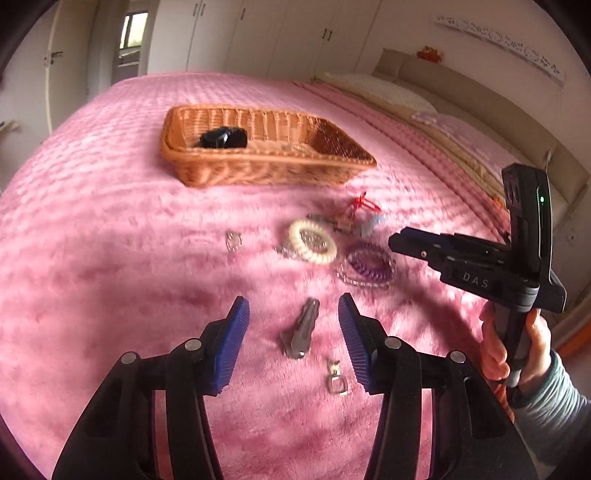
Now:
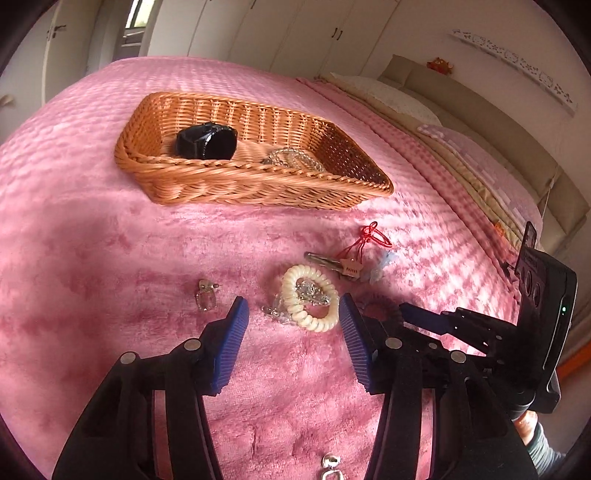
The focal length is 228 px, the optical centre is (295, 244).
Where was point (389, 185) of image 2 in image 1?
[372, 161]
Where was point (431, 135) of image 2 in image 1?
[424, 121]
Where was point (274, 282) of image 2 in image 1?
[283, 233]
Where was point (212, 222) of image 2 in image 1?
[234, 197]
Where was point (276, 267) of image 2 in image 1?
[284, 223]
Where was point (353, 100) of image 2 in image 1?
[349, 97]
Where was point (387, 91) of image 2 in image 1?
[380, 85]
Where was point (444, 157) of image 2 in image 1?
[440, 141]
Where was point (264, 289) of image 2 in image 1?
[276, 237]
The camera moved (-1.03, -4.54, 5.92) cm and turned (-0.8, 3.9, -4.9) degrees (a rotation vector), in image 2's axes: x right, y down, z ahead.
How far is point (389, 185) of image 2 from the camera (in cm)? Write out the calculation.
Match in image 1: (372, 161)
Lens distortion: too large to triangulate
Depth ≈ 24.9 cm
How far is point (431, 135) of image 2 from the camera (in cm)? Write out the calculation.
Match in image 1: (424, 121)
Lens distortion: too large to triangulate
Depth ≈ 77.5 cm
